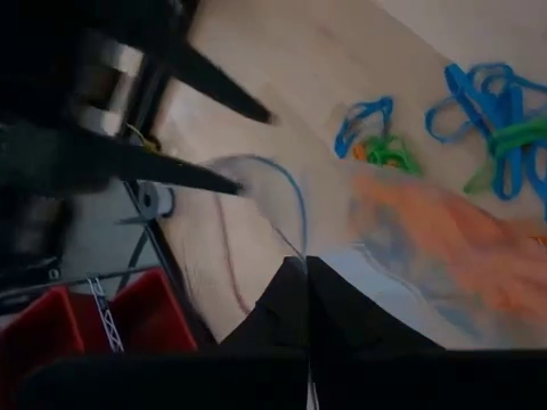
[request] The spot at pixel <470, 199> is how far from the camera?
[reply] about 11.4 inches
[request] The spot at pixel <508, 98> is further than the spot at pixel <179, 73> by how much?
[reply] about 4.4 inches
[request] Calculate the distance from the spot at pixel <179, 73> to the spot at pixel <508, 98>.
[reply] about 9.3 inches
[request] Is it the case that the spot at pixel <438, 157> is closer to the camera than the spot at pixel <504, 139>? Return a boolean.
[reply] false
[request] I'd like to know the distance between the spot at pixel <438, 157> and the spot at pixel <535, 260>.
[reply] about 4.1 inches
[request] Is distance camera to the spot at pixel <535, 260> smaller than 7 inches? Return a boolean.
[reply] false
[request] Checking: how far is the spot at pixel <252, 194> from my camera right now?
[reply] about 18.6 inches
